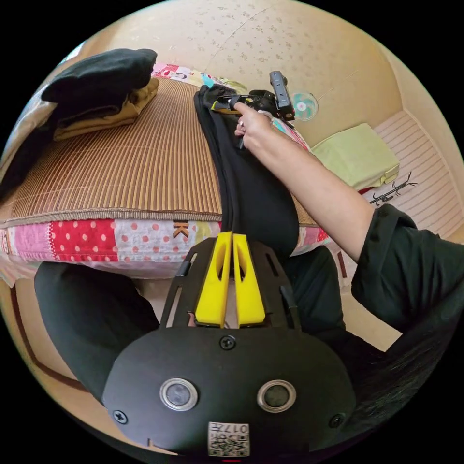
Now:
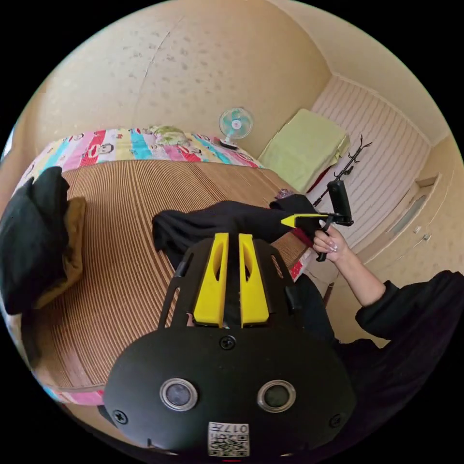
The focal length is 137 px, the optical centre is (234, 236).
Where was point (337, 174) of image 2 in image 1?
[375, 197]
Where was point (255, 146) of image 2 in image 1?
[310, 136]
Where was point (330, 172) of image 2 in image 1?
[370, 192]
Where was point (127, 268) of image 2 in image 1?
[173, 134]
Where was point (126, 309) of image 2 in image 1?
[153, 155]
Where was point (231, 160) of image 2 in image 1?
[287, 132]
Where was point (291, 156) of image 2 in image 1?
[340, 160]
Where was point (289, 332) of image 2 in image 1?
on the gripper
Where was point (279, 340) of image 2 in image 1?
on the gripper
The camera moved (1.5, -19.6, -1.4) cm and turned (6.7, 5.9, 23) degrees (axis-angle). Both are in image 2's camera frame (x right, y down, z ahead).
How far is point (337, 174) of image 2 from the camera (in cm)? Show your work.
Same point in image 1: (375, 197)
Lens distortion: too large to triangulate
Depth ≈ 152.3 cm
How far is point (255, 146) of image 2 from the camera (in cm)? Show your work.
Same point in image 1: (310, 136)
Lens distortion: too large to triangulate
Depth ≈ 160.0 cm
